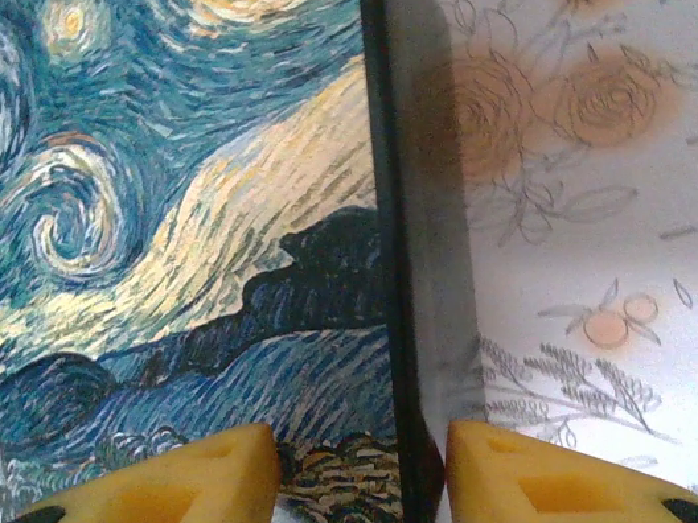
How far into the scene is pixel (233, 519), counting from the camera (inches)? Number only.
2.7
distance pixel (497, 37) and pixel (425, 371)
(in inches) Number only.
4.7
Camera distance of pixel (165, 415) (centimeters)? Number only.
10.5
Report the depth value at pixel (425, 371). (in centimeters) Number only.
9.4
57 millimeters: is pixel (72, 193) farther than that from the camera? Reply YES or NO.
YES
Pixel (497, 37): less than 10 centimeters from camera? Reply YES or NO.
NO
